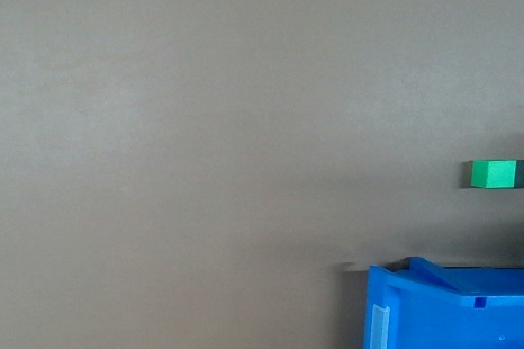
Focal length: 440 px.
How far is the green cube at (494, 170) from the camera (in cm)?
56.6
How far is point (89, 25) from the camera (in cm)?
56.1
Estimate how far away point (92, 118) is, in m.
0.583
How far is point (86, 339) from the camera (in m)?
0.640
